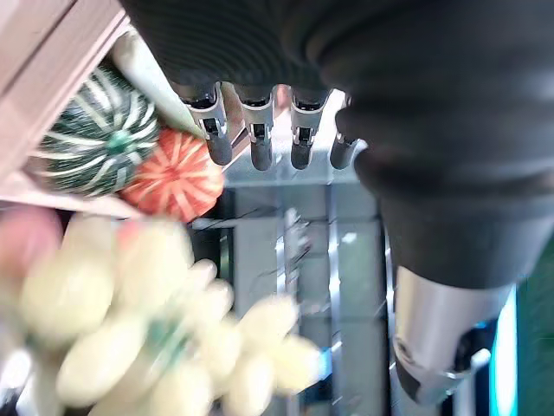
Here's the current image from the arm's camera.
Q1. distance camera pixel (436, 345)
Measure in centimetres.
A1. 7.0 cm or so.

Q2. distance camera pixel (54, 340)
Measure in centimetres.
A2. 9.0 cm or so.

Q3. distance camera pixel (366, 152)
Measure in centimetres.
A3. 6.1 cm or so.

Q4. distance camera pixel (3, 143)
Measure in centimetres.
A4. 32.2 cm or so.

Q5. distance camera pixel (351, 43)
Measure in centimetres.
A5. 4.1 cm or so.

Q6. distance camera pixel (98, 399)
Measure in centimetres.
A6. 9.6 cm or so.

